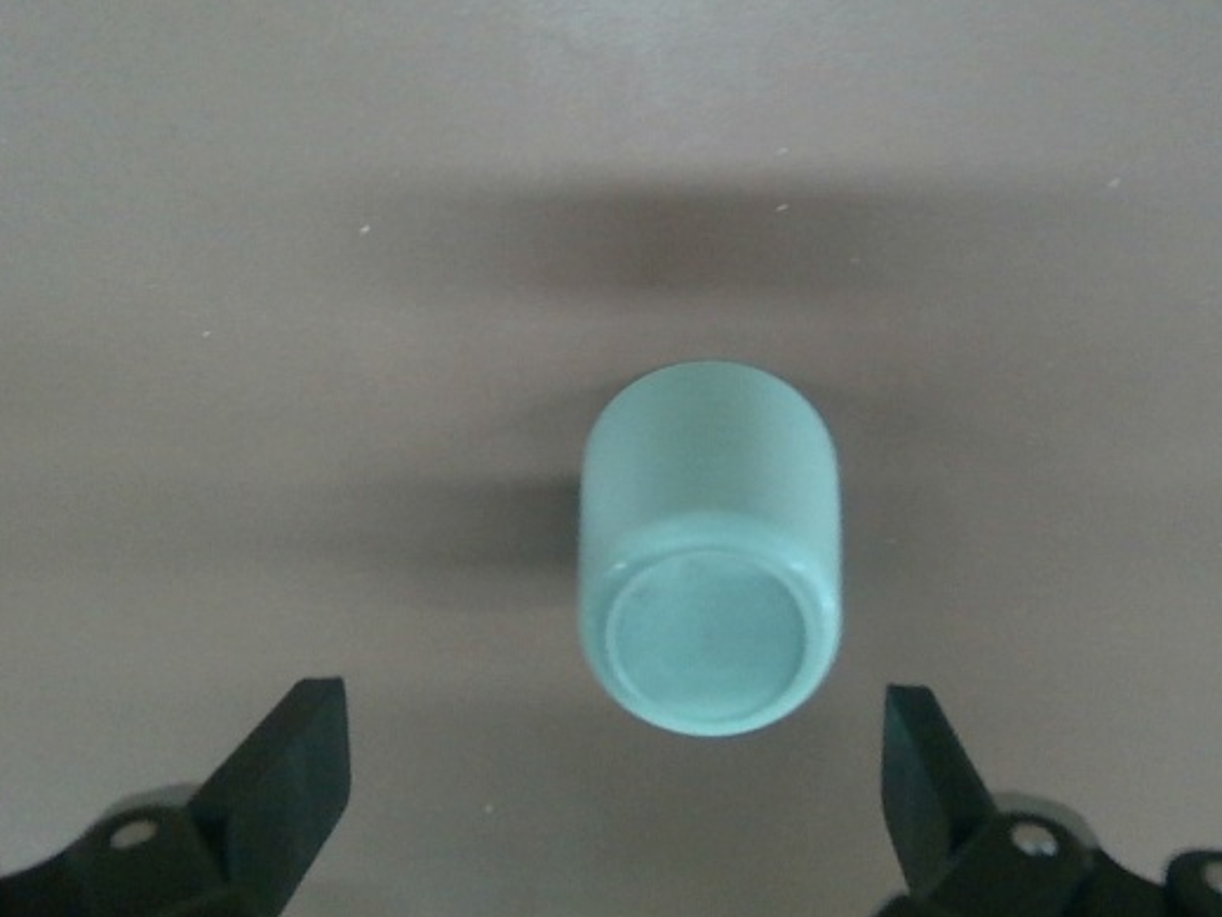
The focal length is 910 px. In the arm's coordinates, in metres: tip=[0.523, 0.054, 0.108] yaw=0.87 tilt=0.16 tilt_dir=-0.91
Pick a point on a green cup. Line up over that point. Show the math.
Green cup: pixel (706, 539)
Where the gripper would land: (637, 621)
Offset right in the picture ~ 0.014 m
Offset up in the picture ~ 0.019 m
Picture right, in the arm's axes = (cos(yaw), sin(yaw)) = (cos(0.87), sin(0.87)) = (0.645, 0.764)
Picture up, in the arm's axes = (-sin(yaw), cos(yaw)) = (-0.764, 0.645)
Move = offset right * picture right + offset up * picture up = 0.014 * (0.645, 0.764) + 0.019 * (-0.764, 0.645) = (-0.005, 0.023) m
Goal = tip + move = (0.523, 0.054) + (-0.005, 0.023) = (0.518, 0.077) m
Length of the move = sqrt((-0.005)**2 + 0.023**2) = 0.024 m
Lined up already (within 0.02 m)? 0.024 >= 0.02, so no
